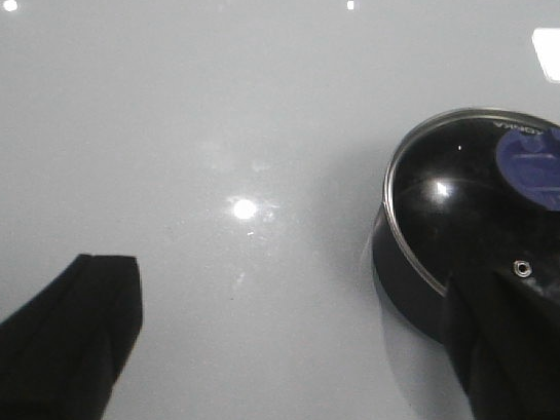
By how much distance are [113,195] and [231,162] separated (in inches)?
4.07

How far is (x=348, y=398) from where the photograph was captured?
35.9 cm

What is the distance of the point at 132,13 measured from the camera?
0.540 meters

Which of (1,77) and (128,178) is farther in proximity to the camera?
(1,77)

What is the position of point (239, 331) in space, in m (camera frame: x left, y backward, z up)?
(0.029, -0.380, -0.089)

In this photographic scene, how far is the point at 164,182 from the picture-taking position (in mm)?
440

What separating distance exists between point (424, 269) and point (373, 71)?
0.267 m

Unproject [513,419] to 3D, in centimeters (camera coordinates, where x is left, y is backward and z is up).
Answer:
(-3.5, -7.8, -3.2)

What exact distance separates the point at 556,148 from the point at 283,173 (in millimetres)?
220

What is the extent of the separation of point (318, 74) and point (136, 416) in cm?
34.2

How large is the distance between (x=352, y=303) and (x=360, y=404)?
0.231ft

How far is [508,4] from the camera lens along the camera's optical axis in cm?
56.2

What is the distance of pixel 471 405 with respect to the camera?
9.4cm

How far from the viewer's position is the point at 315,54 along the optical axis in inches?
20.34

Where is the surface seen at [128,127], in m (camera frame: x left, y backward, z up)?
(0.139, -0.467, 0.076)

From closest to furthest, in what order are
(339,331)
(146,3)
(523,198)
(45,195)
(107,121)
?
(523,198), (339,331), (45,195), (107,121), (146,3)

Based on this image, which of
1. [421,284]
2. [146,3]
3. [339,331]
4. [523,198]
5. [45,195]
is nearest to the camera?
[523,198]

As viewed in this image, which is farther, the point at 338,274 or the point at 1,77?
the point at 1,77

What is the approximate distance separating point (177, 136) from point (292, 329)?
8.07 inches

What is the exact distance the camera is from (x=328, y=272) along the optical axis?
0.402 meters

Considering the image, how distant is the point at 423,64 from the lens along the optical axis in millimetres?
513

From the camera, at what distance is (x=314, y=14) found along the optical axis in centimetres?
54.7

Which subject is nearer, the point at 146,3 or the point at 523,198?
the point at 523,198
